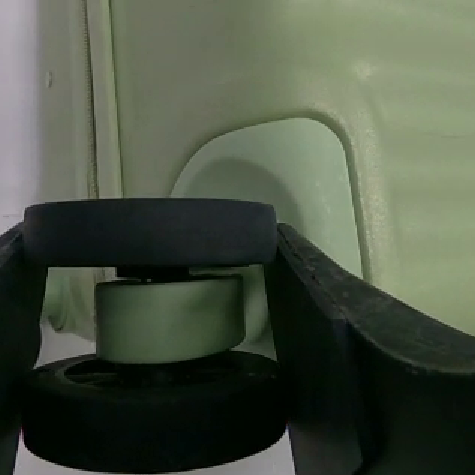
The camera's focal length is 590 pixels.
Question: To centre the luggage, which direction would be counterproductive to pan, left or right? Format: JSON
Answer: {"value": "left"}

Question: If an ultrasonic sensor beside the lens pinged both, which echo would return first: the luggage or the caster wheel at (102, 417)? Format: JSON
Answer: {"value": "the caster wheel"}

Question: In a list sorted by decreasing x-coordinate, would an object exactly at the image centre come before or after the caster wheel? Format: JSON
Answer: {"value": "before"}

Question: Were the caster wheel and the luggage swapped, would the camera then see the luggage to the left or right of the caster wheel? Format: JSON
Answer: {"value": "left"}

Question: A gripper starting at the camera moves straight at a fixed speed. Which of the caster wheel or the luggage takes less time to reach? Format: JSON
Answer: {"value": "the caster wheel"}

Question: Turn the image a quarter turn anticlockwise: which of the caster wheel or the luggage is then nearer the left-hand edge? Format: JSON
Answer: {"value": "the luggage"}

